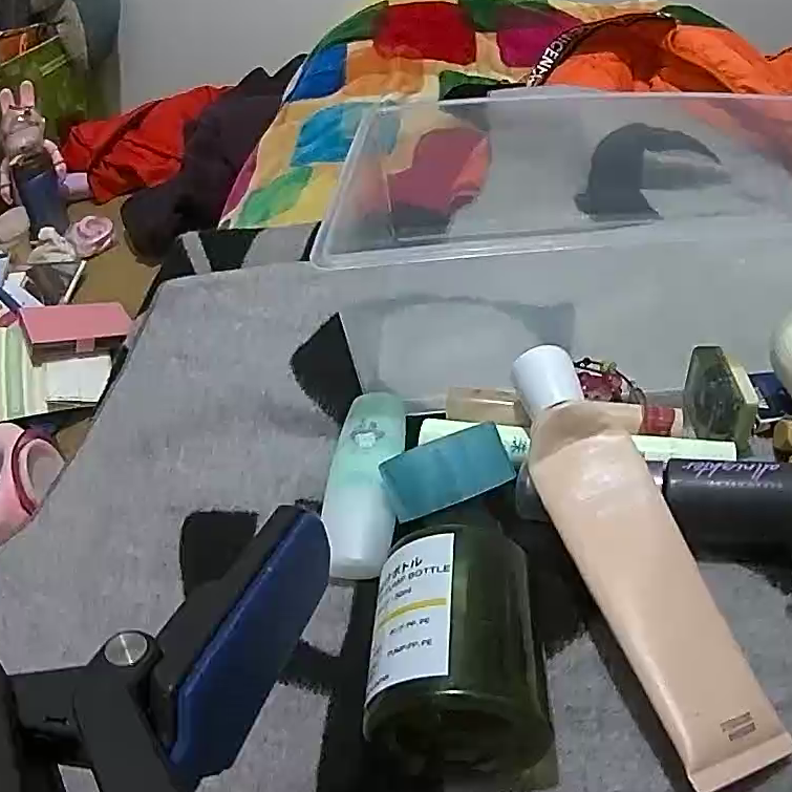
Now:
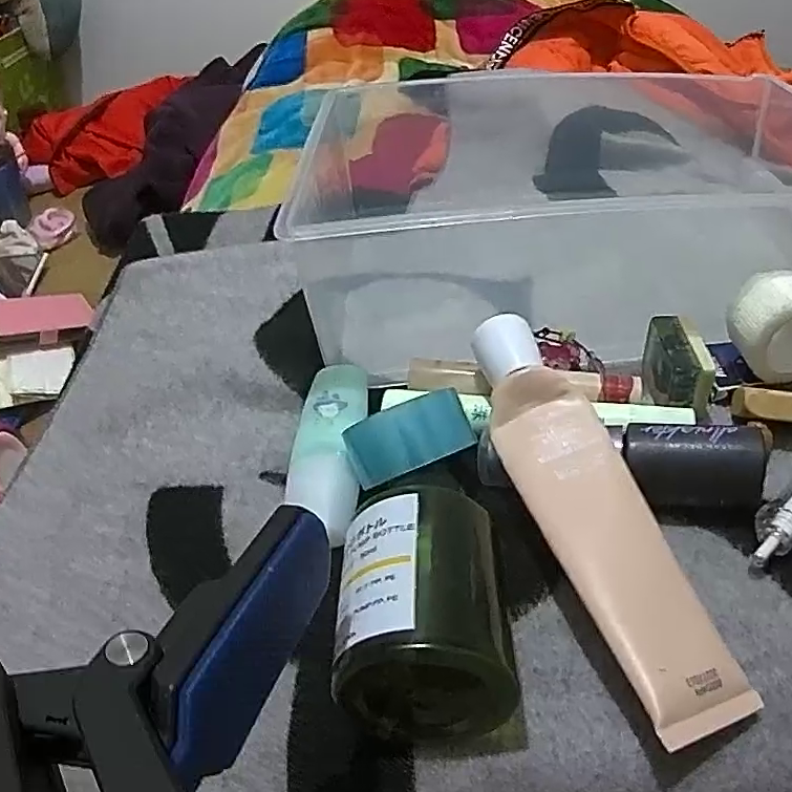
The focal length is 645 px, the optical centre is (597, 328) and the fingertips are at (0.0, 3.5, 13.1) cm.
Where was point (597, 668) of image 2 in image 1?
[630, 708]
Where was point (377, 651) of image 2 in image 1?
[410, 696]
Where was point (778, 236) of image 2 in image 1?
out of view
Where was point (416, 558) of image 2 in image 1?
[451, 601]
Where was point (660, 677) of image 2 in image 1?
[694, 721]
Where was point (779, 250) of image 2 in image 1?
out of view
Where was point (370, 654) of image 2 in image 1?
[404, 698]
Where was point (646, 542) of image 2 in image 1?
[684, 581]
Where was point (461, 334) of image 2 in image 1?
[499, 360]
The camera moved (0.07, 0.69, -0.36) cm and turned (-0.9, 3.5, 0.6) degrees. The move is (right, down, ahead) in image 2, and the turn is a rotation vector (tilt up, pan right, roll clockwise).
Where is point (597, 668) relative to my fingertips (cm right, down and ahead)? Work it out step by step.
Match in image 1: (630, 708)
Lens distortion: too large to triangulate
Depth ≈ 15.3 cm
Right of the camera ≈ 0.0 cm
Down from the camera ≈ 9.0 cm
From the fingertips = (right, down, depth) − fingertips = (0.0, 9.0, 15.3) − (0.0, 3.5, 13.1) = (0.0, 5.5, 2.2) cm
If I closed now, would that point be between the fingertips? no
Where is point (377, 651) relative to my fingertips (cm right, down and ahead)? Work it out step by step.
Match in image 1: (410, 696)
Lens distortion: too large to triangulate
Depth ≈ 11.1 cm
Right of the camera ≈ -4.4 cm
Down from the camera ≈ 6.4 cm
From the fingertips = (right, down, depth) − fingertips = (-4.4, 6.4, 11.1) − (0.0, 3.5, 13.1) = (-4.4, 2.9, -2.0) cm
If I closed now, would that point be between the fingertips? no
